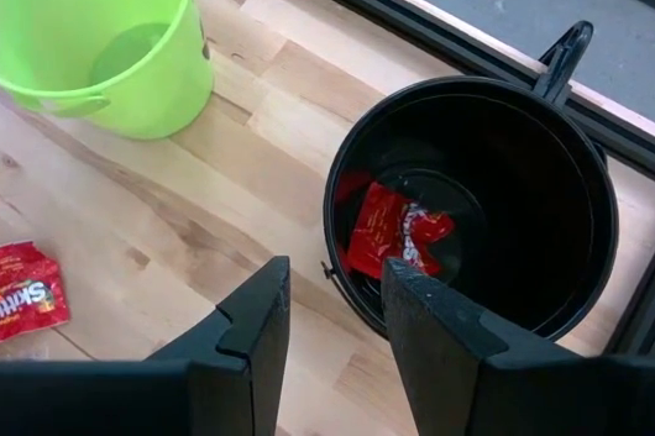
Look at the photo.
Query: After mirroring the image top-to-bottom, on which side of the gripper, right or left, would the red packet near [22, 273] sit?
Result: Left
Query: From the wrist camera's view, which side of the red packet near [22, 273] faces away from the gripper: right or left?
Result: Left
